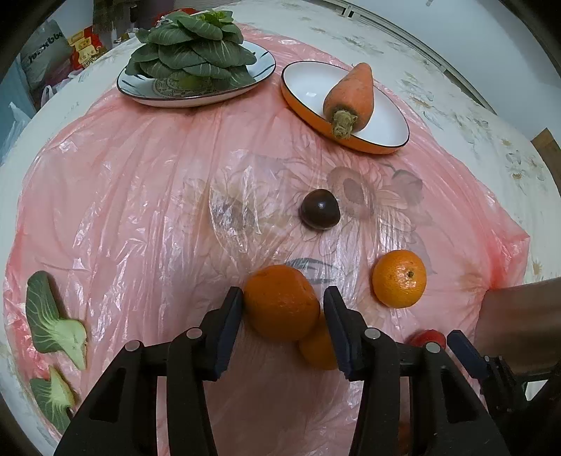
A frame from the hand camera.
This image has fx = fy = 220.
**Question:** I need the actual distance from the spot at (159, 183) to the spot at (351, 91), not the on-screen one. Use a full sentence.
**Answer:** A straight line from the spot at (159, 183) to the spot at (351, 91) would be 18cm long.

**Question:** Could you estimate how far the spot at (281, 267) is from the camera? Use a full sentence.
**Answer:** From where the picture was taken, the spot at (281, 267) is about 11cm away.

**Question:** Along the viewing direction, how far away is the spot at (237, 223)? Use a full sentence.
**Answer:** Looking through the camera, the spot at (237, 223) is about 14cm away.

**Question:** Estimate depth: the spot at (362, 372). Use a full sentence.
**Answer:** From where the picture was taken, the spot at (362, 372) is about 6cm away.

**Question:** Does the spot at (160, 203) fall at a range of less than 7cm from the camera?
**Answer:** No.

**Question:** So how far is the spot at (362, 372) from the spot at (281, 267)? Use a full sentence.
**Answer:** distance from the spot at (362, 372) to the spot at (281, 267) is roughly 7cm

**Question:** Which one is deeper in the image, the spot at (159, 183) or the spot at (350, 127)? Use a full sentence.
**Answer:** Measured from the camera, the farther of the spot at (350, 127) and the spot at (159, 183) is the spot at (350, 127).

